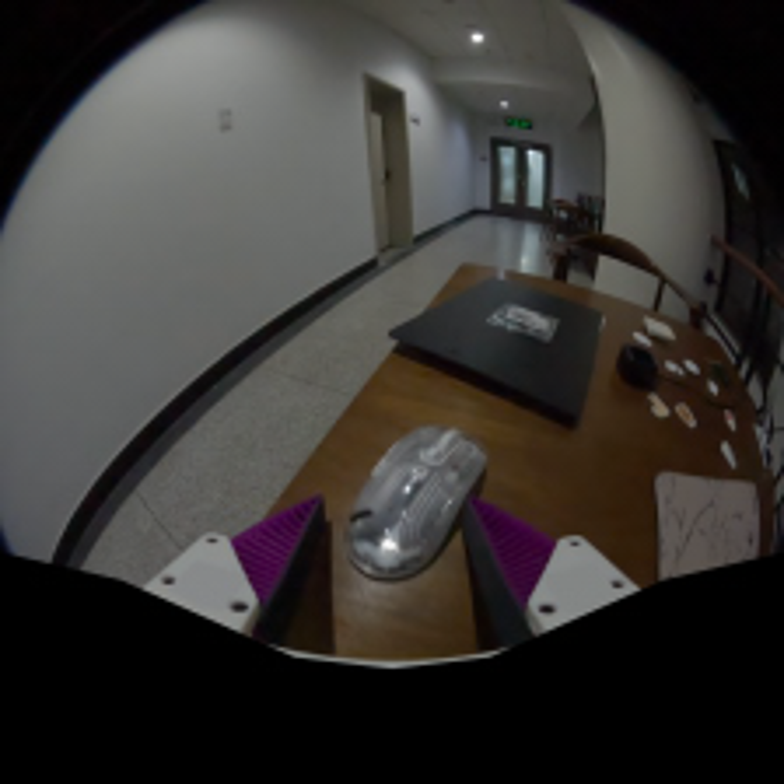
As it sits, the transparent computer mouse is 3 centimeters tall.
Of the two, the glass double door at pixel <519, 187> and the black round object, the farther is the glass double door.
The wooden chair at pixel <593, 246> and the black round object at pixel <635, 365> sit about 104 centimeters from each other.
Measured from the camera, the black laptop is 34 centimeters away.
